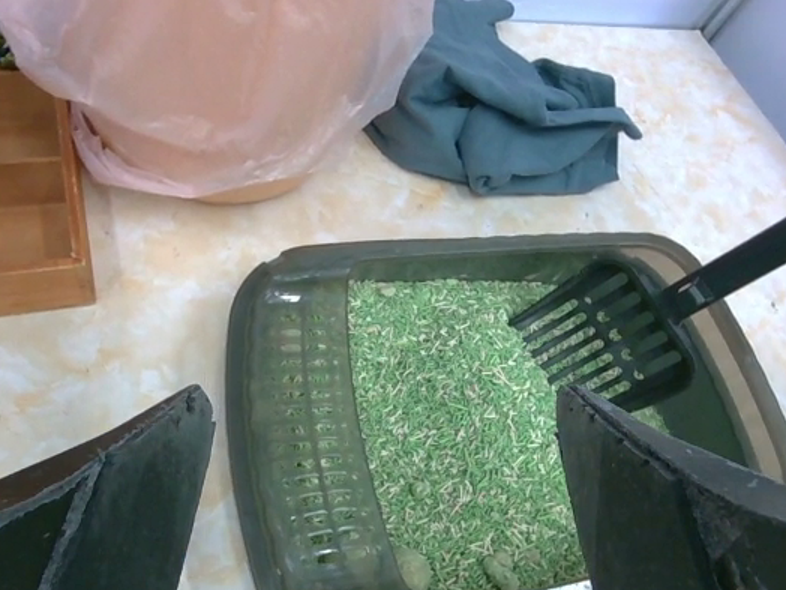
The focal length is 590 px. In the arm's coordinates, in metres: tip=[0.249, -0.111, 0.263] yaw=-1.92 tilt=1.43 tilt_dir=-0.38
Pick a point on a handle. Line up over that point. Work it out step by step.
Handle: at (779, 245)
Going straight down, the gripper lands at: (299, 540)
Gap right in the picture ≈ 0.240 m
Gap up in the picture ≈ 0.147 m
Picture right, in the arm's axes = (cos(yaw), sin(yaw)) = (cos(-1.92), sin(-1.92)) = (-0.342, -0.940)
Picture up, in the arm's axes = (-sin(yaw), cos(yaw)) = (0.940, -0.342)
Move = gap right * picture right + gap up * picture up = 0.240 * (-0.342, -0.940) + 0.147 * (0.940, -0.342) = (0.056, -0.276) m
Goal = tip + move = (0.249, -0.111) + (0.056, -0.276) = (0.305, -0.387) m
Distance to move = sqrt(0.056^2 + (-0.276)^2) = 0.282 m
Lined up before the move (within 0.02 m)? 0.282 >= 0.02, so no
